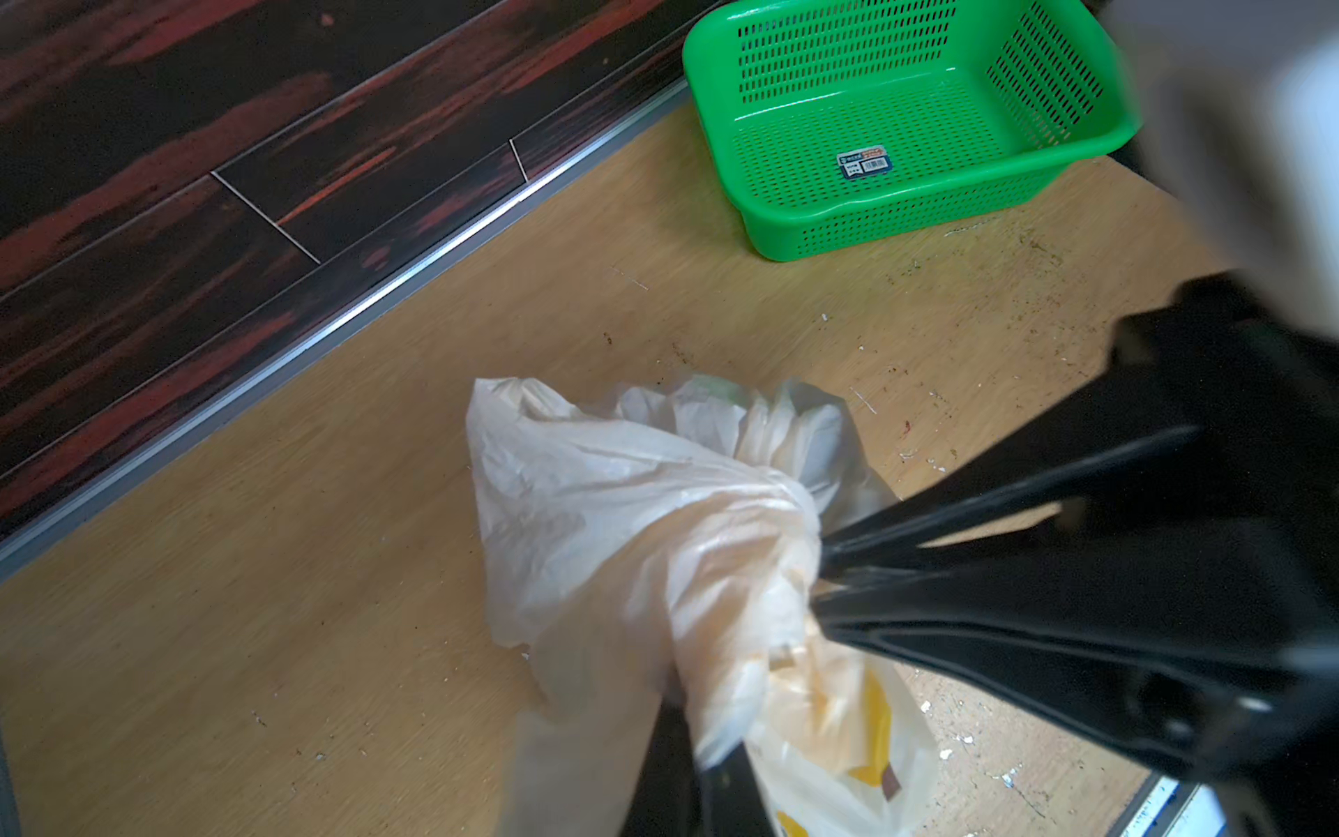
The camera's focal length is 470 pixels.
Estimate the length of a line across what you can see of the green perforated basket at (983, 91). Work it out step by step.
Physical size ~ 37.1 cm
Opposite edges: (709, 144), (1113, 46)
Size in the image = sqrt((1113 - 709)**2 + (144 - 46)**2) = 416 px
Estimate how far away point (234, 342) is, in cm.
44.2
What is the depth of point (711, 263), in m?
0.474
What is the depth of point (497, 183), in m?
0.512
